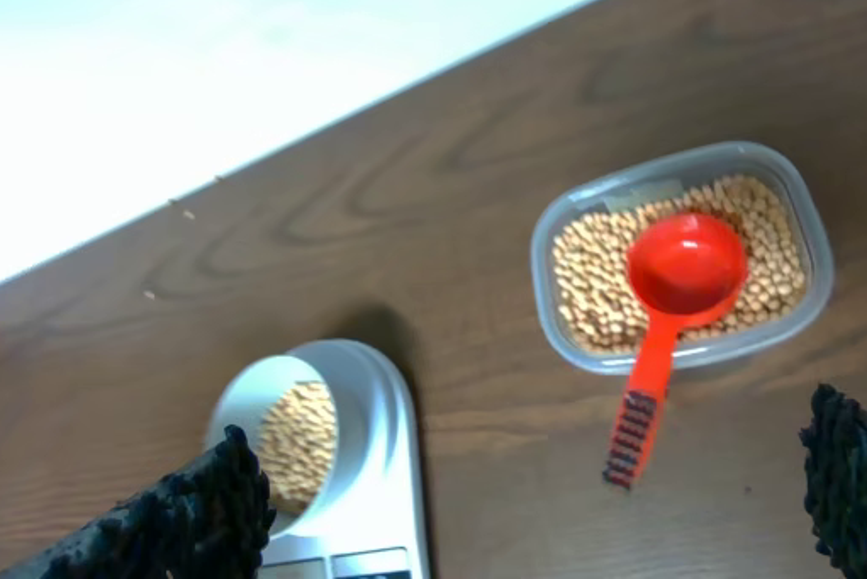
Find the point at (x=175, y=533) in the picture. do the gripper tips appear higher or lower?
Higher
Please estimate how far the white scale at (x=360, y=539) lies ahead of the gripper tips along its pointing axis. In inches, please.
8.0
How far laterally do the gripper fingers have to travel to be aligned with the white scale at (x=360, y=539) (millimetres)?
left by 112
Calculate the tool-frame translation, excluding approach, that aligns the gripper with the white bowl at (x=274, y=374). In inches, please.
left by 7.1, then down by 6.6
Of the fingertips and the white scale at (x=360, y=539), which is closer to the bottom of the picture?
The white scale at (x=360, y=539)
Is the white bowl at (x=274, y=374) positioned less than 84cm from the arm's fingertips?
Yes
